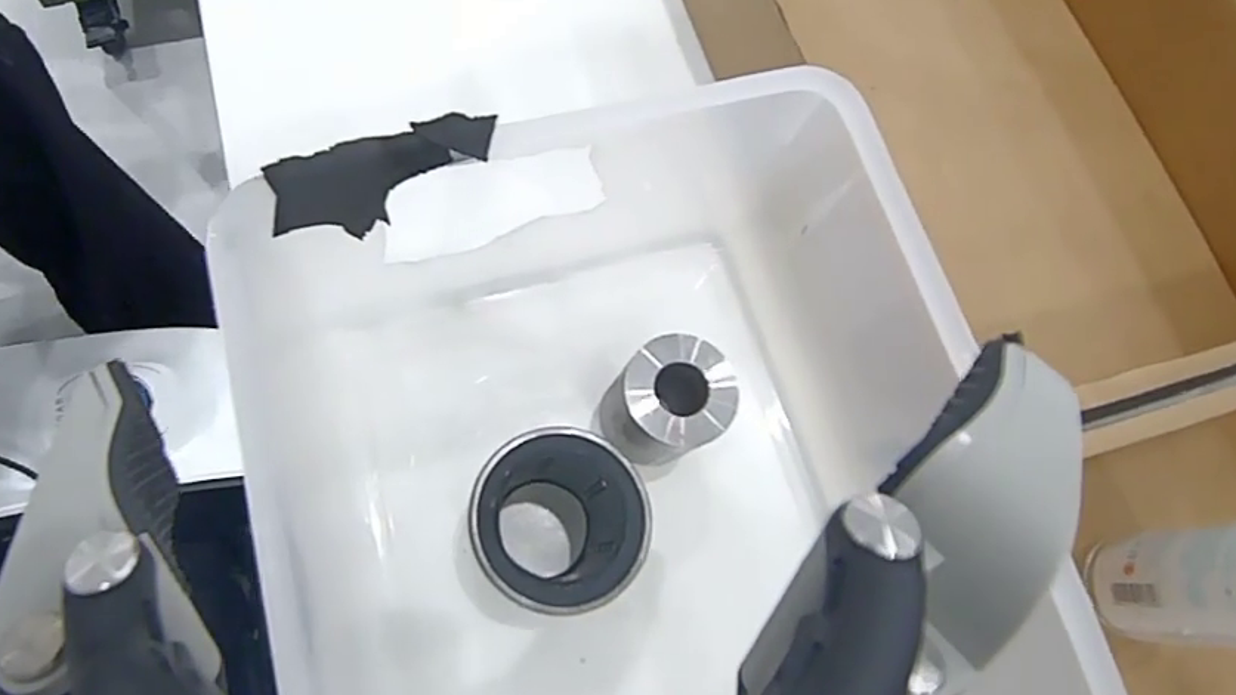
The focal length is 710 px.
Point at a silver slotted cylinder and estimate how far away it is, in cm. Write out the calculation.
Pixel: (669, 402)
Edge pixels: (628, 361), (709, 441)
Span in pixels = sqrt((709 - 628)**2 + (441 - 361)**2) = 114 px
Actual span ~ 3.6 cm
Depth = focal length * actual span / span in pixels = 710 * 3.6 / 114 = 22.4 cm
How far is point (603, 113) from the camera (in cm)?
20.7
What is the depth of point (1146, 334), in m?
0.291
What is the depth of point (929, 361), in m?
0.196
